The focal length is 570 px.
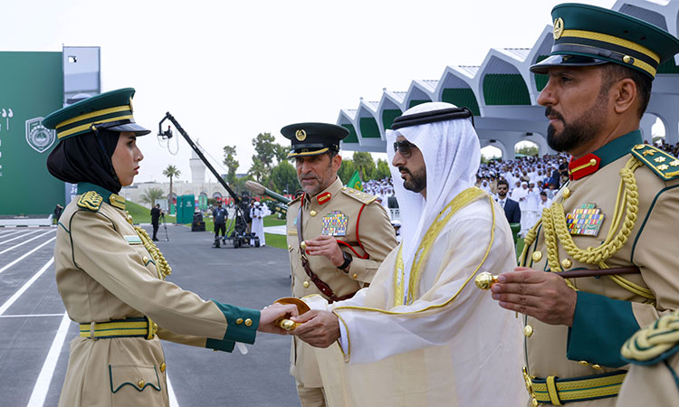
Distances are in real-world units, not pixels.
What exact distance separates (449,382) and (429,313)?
1.07 feet

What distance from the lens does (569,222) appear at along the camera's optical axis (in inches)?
72.5

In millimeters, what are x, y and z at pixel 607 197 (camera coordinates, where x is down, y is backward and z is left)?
(-18, -1750, -828)

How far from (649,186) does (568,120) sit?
1.23 ft

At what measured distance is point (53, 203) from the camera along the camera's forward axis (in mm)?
53031

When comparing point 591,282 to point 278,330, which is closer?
point 591,282

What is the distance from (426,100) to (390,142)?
1506 inches

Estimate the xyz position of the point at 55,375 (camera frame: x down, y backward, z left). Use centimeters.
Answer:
(176, -579, 290)

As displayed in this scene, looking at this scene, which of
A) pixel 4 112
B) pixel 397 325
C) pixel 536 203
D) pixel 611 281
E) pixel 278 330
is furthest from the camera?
pixel 4 112

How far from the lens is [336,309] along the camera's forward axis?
7.91ft

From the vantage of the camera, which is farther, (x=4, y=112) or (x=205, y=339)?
(x=4, y=112)

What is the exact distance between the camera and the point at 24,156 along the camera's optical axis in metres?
52.6

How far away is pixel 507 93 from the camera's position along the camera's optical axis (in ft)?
119

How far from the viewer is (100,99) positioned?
2596mm

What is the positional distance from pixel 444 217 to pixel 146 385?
4.90ft

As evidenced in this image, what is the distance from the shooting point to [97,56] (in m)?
50.6

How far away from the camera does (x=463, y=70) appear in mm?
37281

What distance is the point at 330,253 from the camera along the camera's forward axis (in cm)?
370

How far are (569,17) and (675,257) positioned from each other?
35.2 inches

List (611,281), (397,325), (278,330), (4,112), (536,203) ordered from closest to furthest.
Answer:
1. (611,281)
2. (397,325)
3. (278,330)
4. (536,203)
5. (4,112)

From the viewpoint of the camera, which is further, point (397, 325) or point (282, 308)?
point (282, 308)

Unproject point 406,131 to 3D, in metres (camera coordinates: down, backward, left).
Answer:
(-0.35, -2.77, -0.33)

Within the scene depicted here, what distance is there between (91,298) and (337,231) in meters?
1.91
